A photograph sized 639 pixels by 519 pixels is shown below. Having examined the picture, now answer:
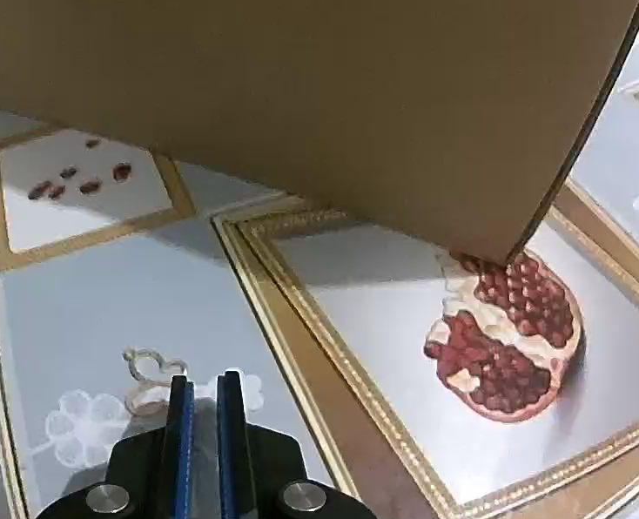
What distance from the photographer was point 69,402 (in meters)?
0.125

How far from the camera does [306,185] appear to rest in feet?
0.556

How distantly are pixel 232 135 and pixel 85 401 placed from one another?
90 mm

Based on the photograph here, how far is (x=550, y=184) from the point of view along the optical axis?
135 millimetres

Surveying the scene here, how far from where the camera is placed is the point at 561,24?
100mm

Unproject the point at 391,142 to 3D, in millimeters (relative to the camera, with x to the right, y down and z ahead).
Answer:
(20, -32, 144)

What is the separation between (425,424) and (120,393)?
80mm

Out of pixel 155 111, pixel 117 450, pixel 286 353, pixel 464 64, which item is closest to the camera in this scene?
pixel 117 450

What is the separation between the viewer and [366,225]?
0.171 meters

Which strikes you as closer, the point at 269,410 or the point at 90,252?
the point at 269,410

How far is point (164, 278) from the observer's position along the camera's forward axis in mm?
151

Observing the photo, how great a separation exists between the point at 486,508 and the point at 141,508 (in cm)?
8.9

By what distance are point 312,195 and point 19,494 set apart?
0.405 feet

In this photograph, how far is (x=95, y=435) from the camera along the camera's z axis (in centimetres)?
12.1

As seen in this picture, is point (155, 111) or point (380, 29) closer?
point (380, 29)

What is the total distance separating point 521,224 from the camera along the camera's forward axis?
15.0 cm

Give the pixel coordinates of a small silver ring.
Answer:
(147, 375)

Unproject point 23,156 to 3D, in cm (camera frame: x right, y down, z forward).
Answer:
(-10.9, -4.0, 17.5)

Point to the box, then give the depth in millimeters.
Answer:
(238, 40), 132 millimeters
